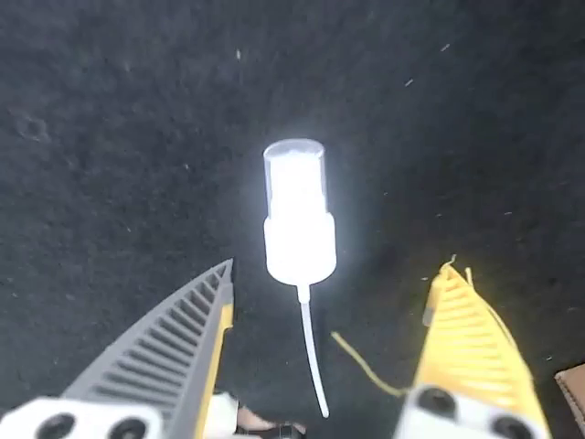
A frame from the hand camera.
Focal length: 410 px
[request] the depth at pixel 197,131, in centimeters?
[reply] I'd say 12.5 cm.
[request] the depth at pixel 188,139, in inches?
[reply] Estimated at 5.0 in.
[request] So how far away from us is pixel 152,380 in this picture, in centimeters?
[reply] About 8.5 cm.
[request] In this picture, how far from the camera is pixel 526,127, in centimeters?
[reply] Somewhere near 12.4 cm.
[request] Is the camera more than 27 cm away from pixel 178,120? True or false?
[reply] false
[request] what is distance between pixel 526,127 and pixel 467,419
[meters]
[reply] About 0.090 m, straight-line.
